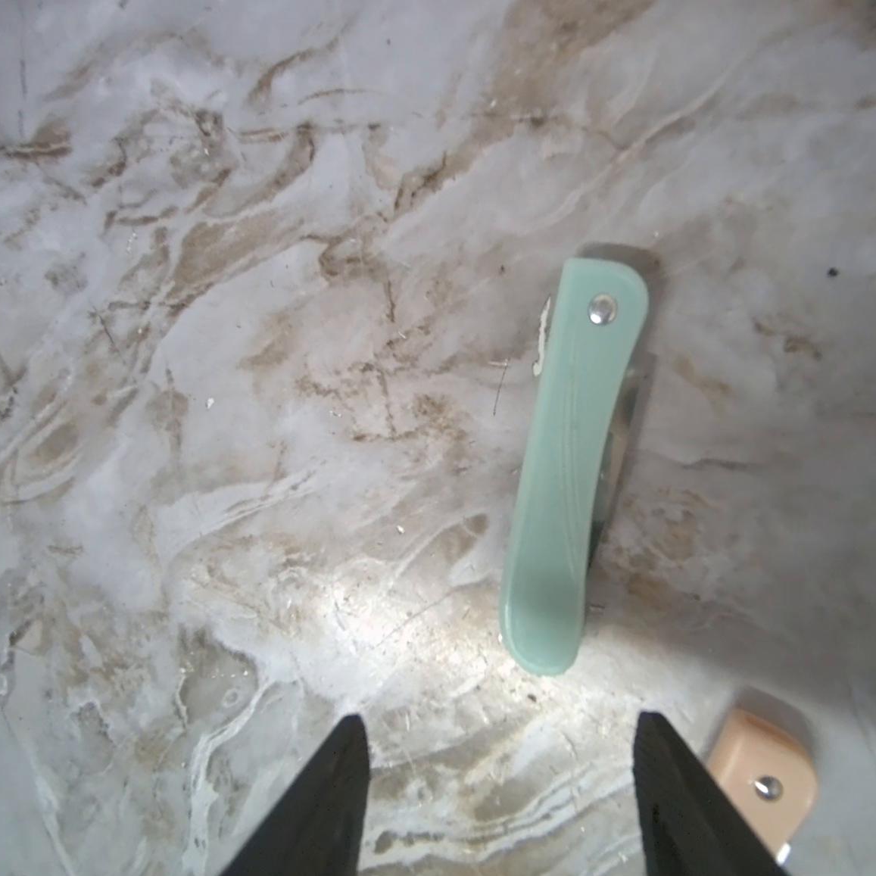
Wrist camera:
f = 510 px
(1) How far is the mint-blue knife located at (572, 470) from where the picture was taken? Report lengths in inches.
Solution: 5 inches
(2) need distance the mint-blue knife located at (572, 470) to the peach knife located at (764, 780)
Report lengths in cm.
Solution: 8 centimetres
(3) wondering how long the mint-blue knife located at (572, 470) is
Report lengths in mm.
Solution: 102 millimetres
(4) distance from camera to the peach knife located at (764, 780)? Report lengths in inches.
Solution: 5 inches
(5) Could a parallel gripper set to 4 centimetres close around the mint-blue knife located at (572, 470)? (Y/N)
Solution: Y
